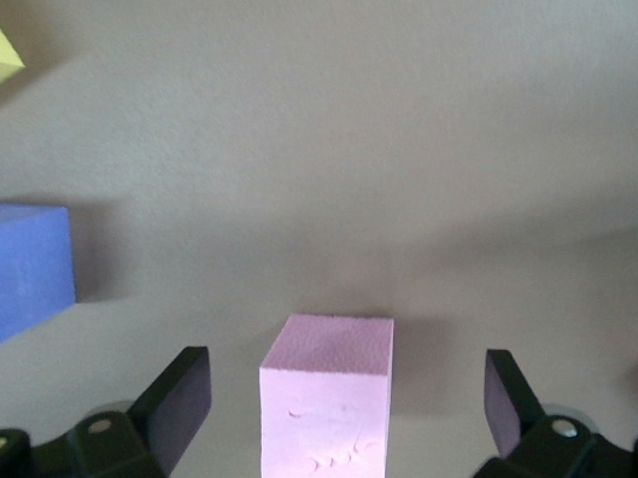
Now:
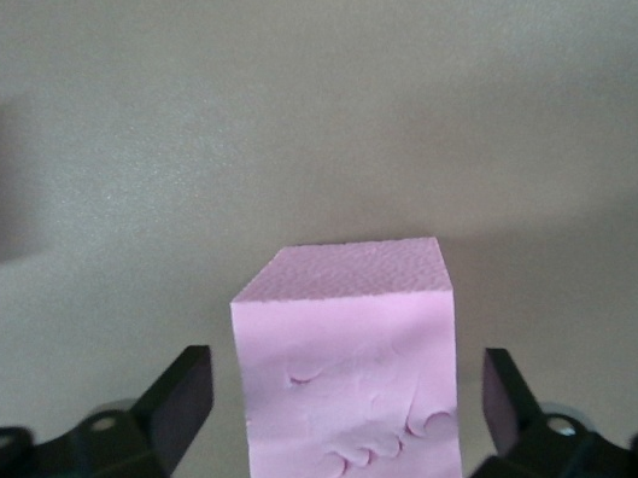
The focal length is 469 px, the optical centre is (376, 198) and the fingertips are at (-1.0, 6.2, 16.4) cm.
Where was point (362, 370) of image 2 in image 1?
[331, 413]
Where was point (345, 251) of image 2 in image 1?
[332, 325]
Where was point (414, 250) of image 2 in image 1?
[375, 332]
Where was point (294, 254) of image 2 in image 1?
[298, 323]
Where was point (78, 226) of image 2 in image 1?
[153, 282]
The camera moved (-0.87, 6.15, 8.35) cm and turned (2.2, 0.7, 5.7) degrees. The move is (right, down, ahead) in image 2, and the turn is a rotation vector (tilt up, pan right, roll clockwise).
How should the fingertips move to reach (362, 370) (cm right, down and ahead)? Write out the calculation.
Same point in image 1: (331, 413)
Lens distortion: small
Without the rotation = (331, 413) rotated by (-2.2, -0.7, -5.7) degrees = (347, 439)
Shift in y = 439 − 370 = 69 px
Pixels from centre = 439 − 198 = 241 px
Depth = (focal length × move down − pixels from centre × move ahead) ÷ shift = (469 × 6.15 − 241 × 8.35) ÷ 69 = (2884.35 − 2012.35) ÷ 69 = 872 ÷ 69 = 12.6 cm
Right of the camera = (x − centre x) × depth ÷ focal length = (362 − 376) × 12.6 ÷ 469 = -0.4 cm
Down from the camera = (y − centre y) × depth ÷ focal length = (370 − 198) × 12.6 ÷ 469 = 4.6 cm
Offset = (right, down, depth) − fingertips = (-0.4, 4.6, 12.6) − (-1.0, 6.2, 16.4) = (0.6, -1.6, -3.8) cm
If I closed now, would that point be between the fingertips? no
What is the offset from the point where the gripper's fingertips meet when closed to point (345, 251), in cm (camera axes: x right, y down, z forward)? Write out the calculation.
Same point in image 1: (332, 325)
Lens distortion: small
Without the rotation = (332, 325) rotated by (-2.2, -0.7, -5.7) degrees = (340, 349)
Shift in y = 349 − 251 = 98 px
Pixels from centre = 349 − 198 = 151 px
Depth = (focal length × move down − pixels from centre × move ahead) ÷ shift = (469 × 6.15 − 151 × 8.35) ÷ 98 = (2884.35 − 1260.85) ÷ 98 = 1623.5 ÷ 98 = 16.6 cm
Right of the camera = (x − centre x) × depth ÷ focal length = (345 − 376) × 16.6 ÷ 469 = -1.1 cm
Down from the camera = (y − centre y) × depth ÷ focal length = (251 − 198) × 16.6 ÷ 469 = 1.9 cm
Offset = (right, down, depth) − fingertips = (-1.1, 1.9, 16.6) − (-1.0, 6.2, 16.4) = (-0.1, -4.3, 0.2) cm
If I closed now, would that point be between the fingertips? no
